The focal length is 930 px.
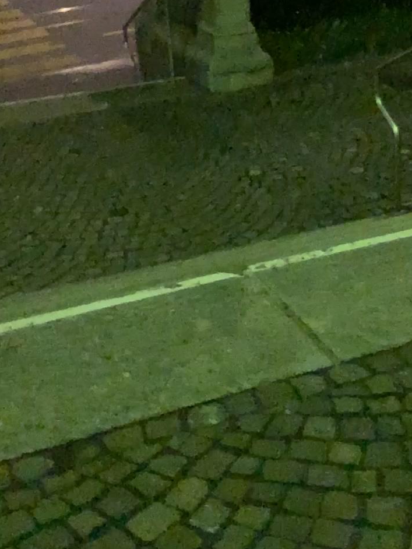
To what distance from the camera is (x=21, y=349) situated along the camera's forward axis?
2834mm

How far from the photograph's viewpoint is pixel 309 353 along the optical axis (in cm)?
269

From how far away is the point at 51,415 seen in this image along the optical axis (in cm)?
251

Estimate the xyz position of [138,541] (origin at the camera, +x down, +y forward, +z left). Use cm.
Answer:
(57, 206, 14)

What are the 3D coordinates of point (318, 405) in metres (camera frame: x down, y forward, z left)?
(0.35, 2.47, -0.30)

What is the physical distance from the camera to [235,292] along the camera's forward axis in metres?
3.03

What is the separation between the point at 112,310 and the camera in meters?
2.99

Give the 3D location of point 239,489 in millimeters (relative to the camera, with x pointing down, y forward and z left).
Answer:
(493, 2187, -79)

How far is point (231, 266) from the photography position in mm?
3218

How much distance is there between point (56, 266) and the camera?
5011 mm

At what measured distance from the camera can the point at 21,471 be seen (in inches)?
91.2

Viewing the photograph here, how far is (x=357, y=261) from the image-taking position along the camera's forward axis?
10.4 ft
